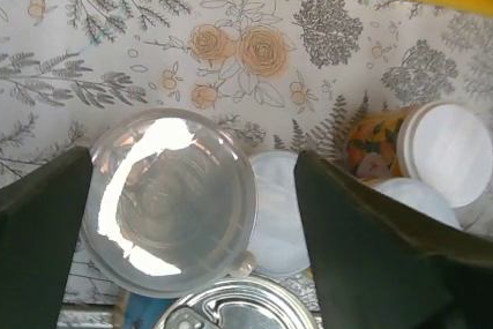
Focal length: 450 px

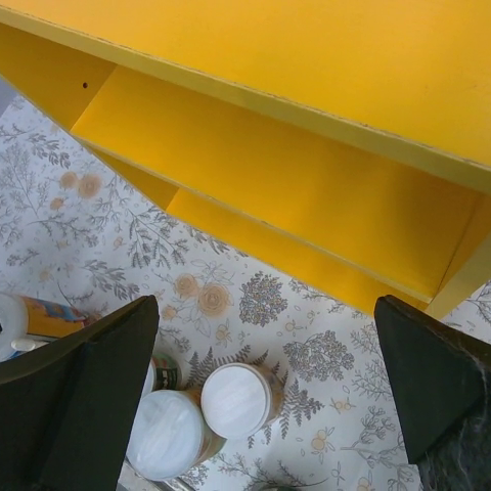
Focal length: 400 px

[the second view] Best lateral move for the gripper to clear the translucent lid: right.
